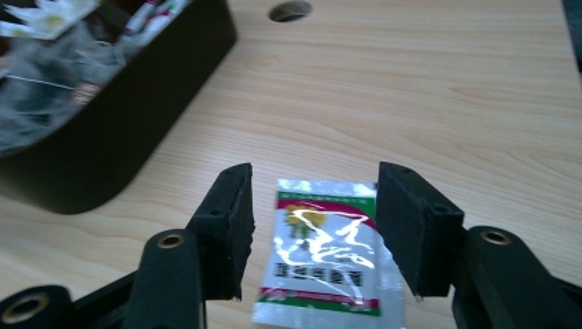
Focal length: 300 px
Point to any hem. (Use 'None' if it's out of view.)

None

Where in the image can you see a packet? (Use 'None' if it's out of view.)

(323, 262)

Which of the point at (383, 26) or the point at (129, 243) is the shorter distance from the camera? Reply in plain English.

That's the point at (129, 243).

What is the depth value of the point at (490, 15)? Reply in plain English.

Estimated at 27.0 cm.

